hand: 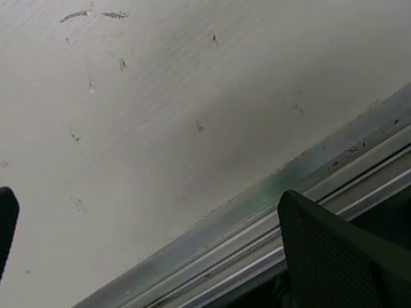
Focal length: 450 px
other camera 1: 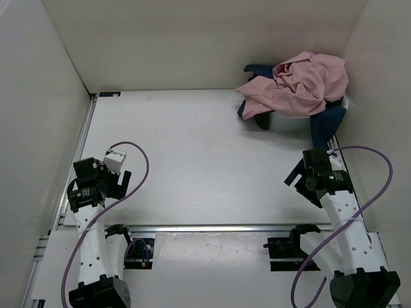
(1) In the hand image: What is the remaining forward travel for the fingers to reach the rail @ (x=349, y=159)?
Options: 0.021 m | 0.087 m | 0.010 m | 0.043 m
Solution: 0.087 m
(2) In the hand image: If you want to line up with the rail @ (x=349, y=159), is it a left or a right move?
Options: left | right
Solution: right
